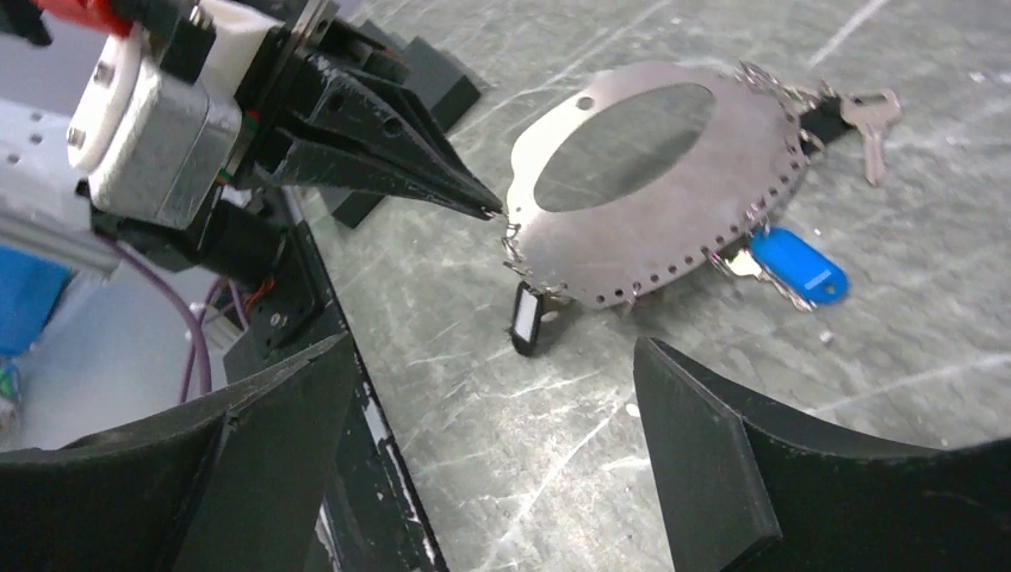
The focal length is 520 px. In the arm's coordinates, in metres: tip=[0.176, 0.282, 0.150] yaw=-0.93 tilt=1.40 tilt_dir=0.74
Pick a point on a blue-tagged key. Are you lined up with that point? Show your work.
Blue-tagged key: at (788, 256)
Where the gripper would land if lowered straight down: (642, 438)
Error right in the image ≈ 0.084 m
Error up in the image ≈ 0.074 m
Image right, in the arm's axes = (cos(yaw), sin(yaw)) = (cos(-0.93), sin(-0.93)) = (0.598, -0.802)
Image up, in the arm's axes = (-sin(yaw), cos(yaw)) = (0.802, 0.598)
Move = error right × image right + error up × image up = 0.084 × (0.598, -0.802) + 0.074 × (0.802, 0.598) = (0.110, -0.023) m
Goal = tip + move = (0.176, 0.282) + (0.110, -0.023) = (0.286, 0.259) m
Distance to move = √(0.110² + (-0.023)²) = 0.112 m
Lined up (within 0.02 m)? 0.112 ≥ 0.02, so no
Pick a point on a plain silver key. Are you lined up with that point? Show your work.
Plain silver key: at (872, 112)
Where the gripper would land if lowered straight down: (642, 438)
Error right in the image ≈ 0.140 m
Error up in the image ≈ 0.145 m
Image right, in the arm's axes = (cos(yaw), sin(yaw)) = (cos(-0.93), sin(-0.93)) = (0.598, -0.802)
Image up, in the arm's axes = (-sin(yaw), cos(yaw)) = (0.802, 0.598)
Move = error right × image right + error up × image up = 0.140 × (0.598, -0.802) + 0.145 × (0.802, 0.598) = (0.200, -0.026) m
Goal = tip + move = (0.176, 0.282) + (0.200, -0.026) = (0.376, 0.256) m
Distance to move = √(0.200² + (-0.026)²) = 0.202 m
Lined up (within 0.02 m)? 0.202 ≥ 0.02, so no
